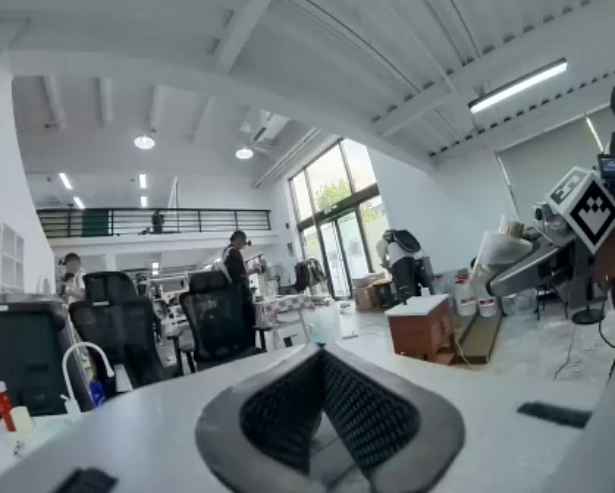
- closer to camera: the surface at (476,179) or the surface at (112,184)?
- the surface at (476,179)
- What distance is the surface at (383,94) from the camera at? Roughly is fine.
- 2.0 meters
- What's the length of the vector from the surface at (474,182) to the surface at (377,97)? Roughly is fine.
- 2.6 meters
- How far away does the surface at (402,140) sit from the point where this was shot? Roughly is fine.
- 2.9 meters
- What is the distance between the camera and the surface at (385,288)? Roughly is fine.
- 4.5 meters
